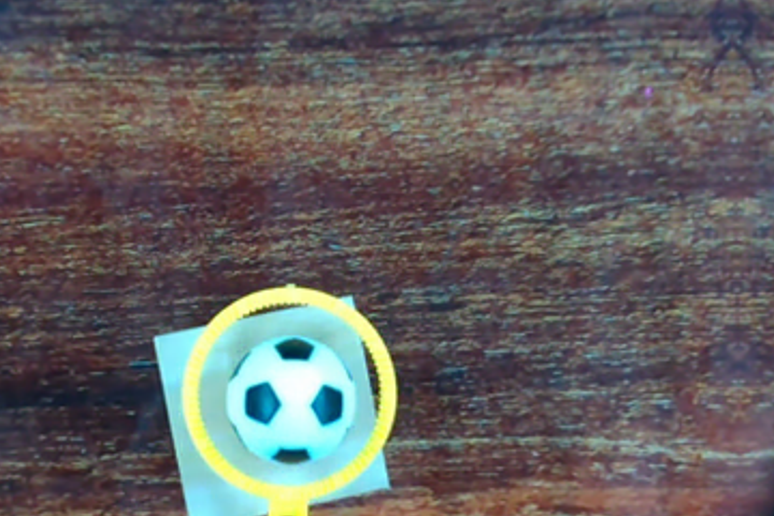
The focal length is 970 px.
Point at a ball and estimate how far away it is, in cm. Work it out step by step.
Pixel: (291, 388)
Edges: (228, 400), (355, 400)
Apparent size = 355 - 228 = 127 px
Real size ≈ 3.4 cm
Depth = focal length * real size / apparent size = 970 * 3.4 / 127 = 26.0 cm
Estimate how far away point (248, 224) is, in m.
0.343
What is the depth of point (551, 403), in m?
0.352
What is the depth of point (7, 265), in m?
0.338
